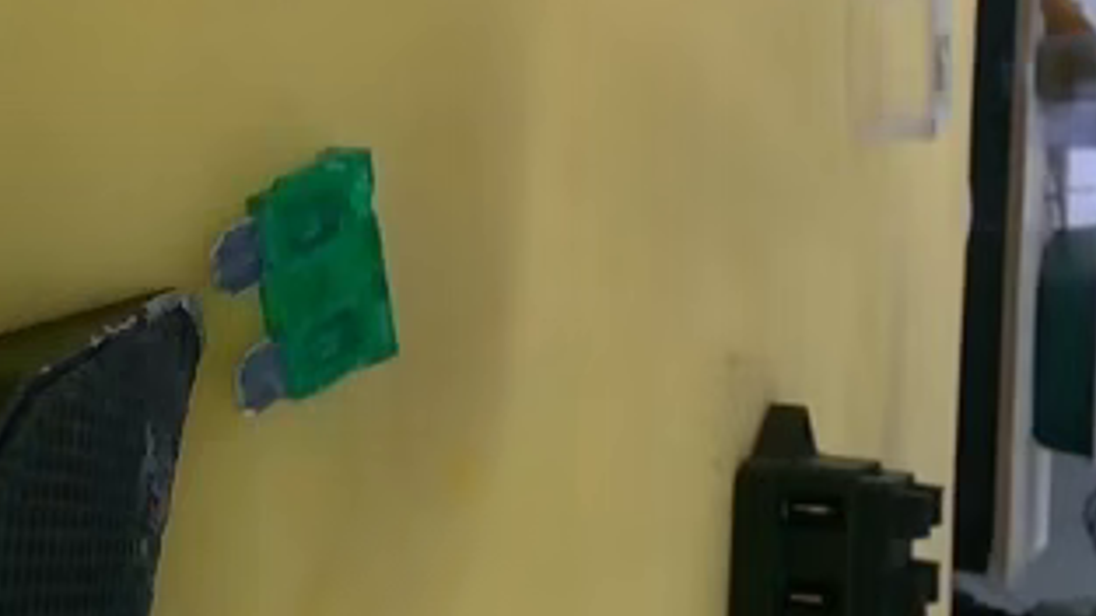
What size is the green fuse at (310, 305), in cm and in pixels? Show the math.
Actual size ≈ 1.8 cm
Edge pixels: (283, 177), (328, 386)
Size in pixels = sqrt((328 - 283)^2 + (386 - 177)^2) = 214 px
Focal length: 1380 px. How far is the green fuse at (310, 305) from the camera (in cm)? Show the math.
Distance = focal length * actual size / size in pixels = 1380 * 1.8 / 214 = 11.6 cm
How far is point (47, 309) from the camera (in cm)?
8.8
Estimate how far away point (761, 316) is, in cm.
27.0
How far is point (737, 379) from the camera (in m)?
0.253
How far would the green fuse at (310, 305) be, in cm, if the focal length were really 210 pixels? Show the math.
Distance = focal length * actual size / size in pixels = 210 * 1.8 / 214 = 1.8 cm
